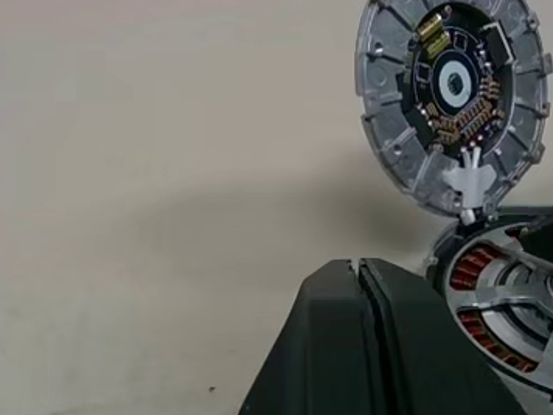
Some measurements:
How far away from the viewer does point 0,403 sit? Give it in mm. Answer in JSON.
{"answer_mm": 181}
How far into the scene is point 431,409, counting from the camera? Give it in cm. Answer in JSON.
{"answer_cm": 6.1}
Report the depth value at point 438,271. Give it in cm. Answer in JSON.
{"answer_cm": 18.4}
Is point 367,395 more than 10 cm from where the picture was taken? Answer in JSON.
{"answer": false}
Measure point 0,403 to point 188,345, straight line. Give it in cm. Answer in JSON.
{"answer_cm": 5.8}
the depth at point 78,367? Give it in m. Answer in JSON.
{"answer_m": 0.192}
